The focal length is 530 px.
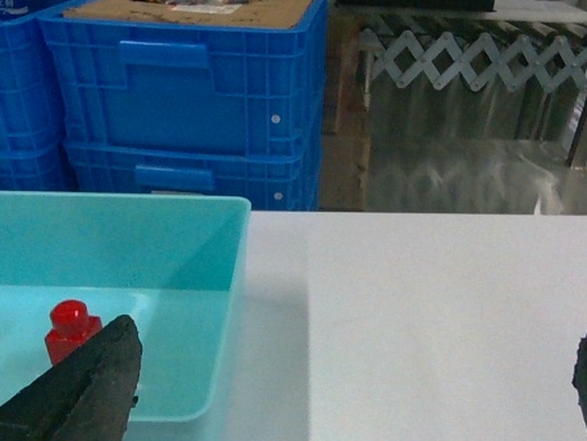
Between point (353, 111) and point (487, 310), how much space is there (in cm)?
74.8

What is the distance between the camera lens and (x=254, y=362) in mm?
436

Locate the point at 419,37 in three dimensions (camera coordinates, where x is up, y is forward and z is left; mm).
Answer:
(520, 1491, -356)

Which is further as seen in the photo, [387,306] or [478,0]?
[478,0]

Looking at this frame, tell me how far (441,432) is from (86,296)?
33.2 cm

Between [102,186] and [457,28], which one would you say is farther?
[457,28]

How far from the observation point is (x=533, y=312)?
0.50m

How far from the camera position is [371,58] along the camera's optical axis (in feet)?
4.86

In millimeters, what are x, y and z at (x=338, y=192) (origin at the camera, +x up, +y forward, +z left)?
(59, 1145, -97)

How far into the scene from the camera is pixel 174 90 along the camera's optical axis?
2.094 ft

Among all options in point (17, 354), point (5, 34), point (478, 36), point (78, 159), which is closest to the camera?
point (17, 354)

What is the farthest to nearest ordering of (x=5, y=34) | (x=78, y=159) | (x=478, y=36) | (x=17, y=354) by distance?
(x=478, y=36)
(x=78, y=159)
(x=5, y=34)
(x=17, y=354)

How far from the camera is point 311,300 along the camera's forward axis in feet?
1.66

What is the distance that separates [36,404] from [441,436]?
1.187 ft

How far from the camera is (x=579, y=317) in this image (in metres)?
0.50

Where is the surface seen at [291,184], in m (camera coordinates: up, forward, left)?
(0.045, 0.686, 0.003)

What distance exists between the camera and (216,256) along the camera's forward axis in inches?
19.15

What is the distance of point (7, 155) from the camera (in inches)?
25.96

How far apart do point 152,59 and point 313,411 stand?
427 millimetres

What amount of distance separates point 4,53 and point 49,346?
1.246ft

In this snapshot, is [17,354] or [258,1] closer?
[17,354]

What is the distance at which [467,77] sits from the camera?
5.017 ft

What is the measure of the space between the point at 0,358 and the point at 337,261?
317 millimetres
